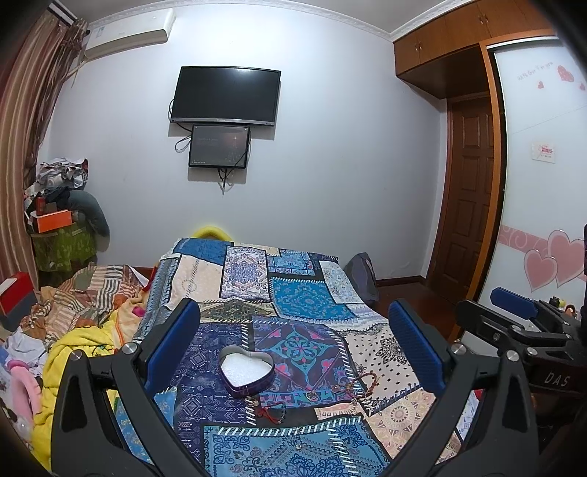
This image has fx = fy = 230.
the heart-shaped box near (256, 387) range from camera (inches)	12.0
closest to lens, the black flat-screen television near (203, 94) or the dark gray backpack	black flat-screen television
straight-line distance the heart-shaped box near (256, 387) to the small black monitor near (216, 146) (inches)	54.6
